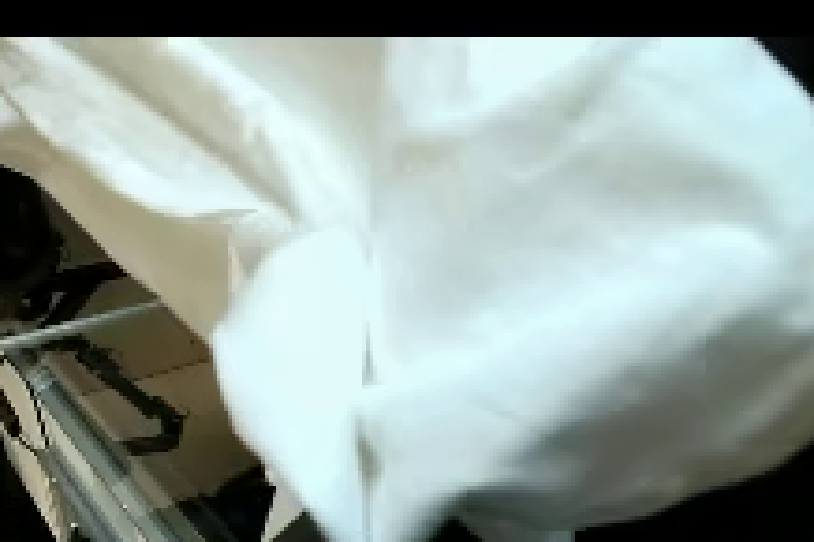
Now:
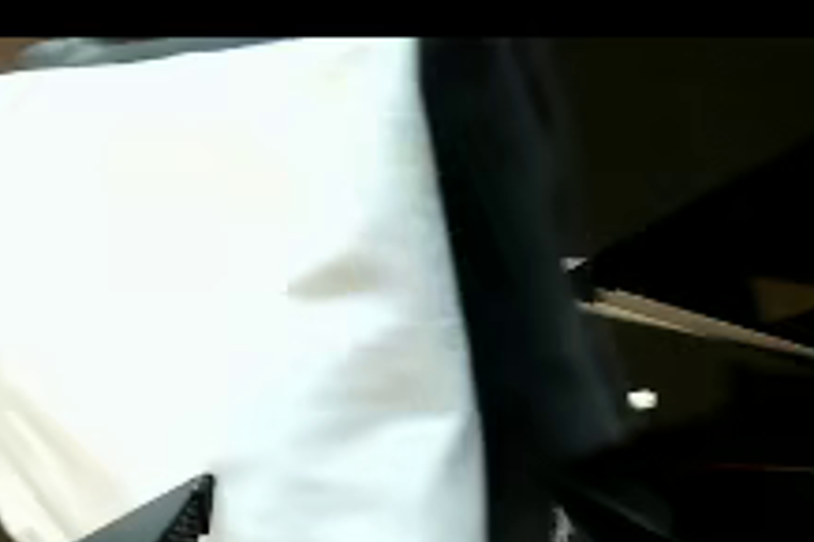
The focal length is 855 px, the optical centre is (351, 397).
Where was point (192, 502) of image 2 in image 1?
on the gripper
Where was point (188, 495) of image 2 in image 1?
on the gripper
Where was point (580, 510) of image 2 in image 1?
on the gripper
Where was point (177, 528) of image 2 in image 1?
on the gripper
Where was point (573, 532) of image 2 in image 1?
on the gripper
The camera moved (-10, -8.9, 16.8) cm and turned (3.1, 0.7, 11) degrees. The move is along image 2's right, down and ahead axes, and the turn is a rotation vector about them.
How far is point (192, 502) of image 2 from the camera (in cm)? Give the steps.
Same point in image 1: it moves with the camera, so can't triangulate
Depth by eye ≈ 16.0 cm
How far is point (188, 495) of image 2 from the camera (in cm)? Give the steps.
Same point in image 1: it moves with the camera, so can't triangulate
Depth by eye ≈ 15.7 cm
